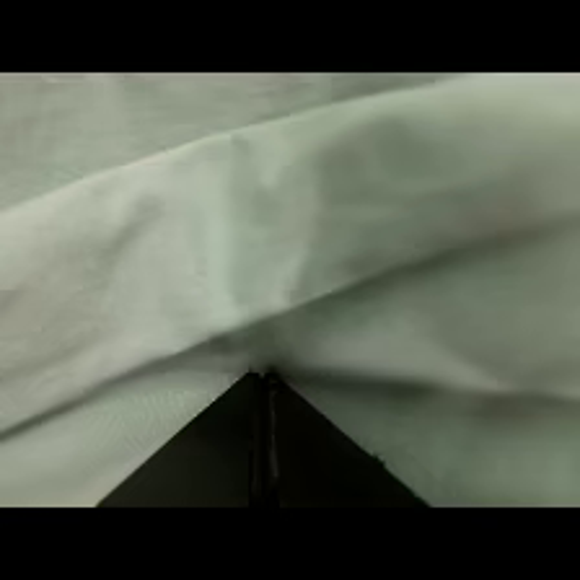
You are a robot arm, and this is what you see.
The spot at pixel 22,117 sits 5.1 in from the camera.
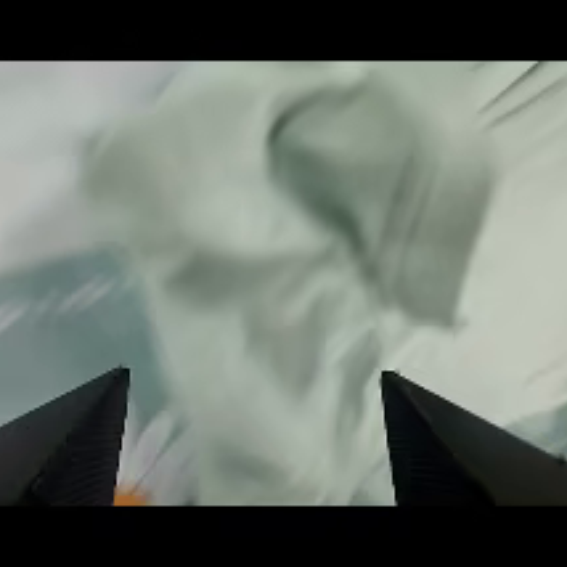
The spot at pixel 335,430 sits 13.5 in from the camera.
